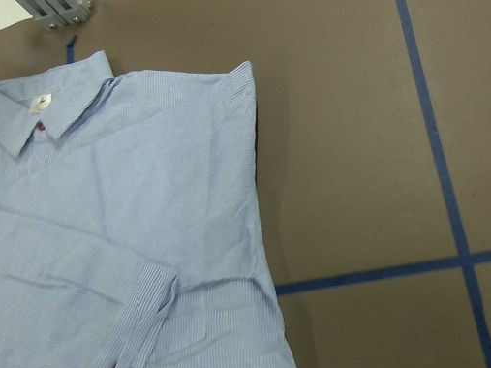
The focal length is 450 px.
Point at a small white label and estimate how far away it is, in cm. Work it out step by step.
Pixel: (41, 102)
Edges: (31, 112), (49, 94)
Size in pixels = √((49 - 31)² + (112 - 94)²) = 25 px
True size ≈ 3.0 cm
Distance = focal length · true size / size in pixels = 450 · 3.0 / 25 = 54.0 cm
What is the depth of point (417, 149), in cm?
42.2
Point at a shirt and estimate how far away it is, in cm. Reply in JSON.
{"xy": [139, 322], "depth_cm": 40.6}
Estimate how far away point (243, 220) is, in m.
0.417
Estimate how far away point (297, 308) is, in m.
0.395
